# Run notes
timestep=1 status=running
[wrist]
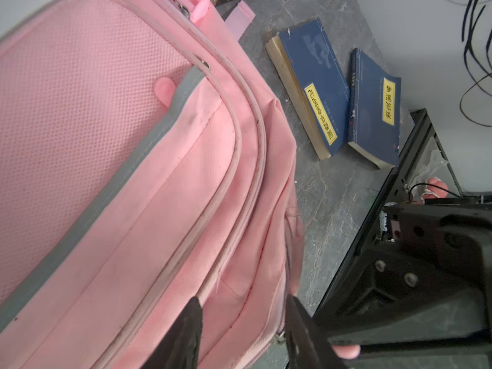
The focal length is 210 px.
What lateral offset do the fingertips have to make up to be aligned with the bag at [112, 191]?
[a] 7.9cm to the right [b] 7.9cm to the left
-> b
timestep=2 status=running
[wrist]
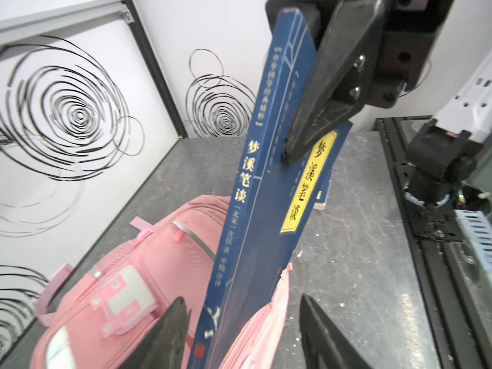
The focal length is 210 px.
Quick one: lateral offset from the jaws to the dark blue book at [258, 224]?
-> 0.9cm to the right
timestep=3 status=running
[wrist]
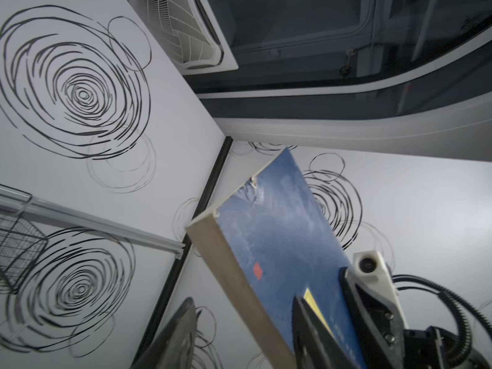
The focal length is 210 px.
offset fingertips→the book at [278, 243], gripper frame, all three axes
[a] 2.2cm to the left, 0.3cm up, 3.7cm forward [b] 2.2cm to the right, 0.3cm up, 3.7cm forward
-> b
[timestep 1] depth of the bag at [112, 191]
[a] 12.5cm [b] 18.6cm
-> a
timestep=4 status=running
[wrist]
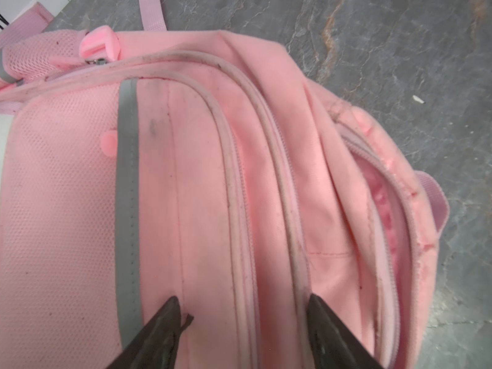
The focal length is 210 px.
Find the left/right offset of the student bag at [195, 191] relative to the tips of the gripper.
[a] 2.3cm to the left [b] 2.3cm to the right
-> a
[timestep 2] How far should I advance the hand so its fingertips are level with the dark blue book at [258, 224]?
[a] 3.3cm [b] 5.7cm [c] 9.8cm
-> a
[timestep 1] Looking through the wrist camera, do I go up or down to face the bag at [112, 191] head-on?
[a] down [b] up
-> b
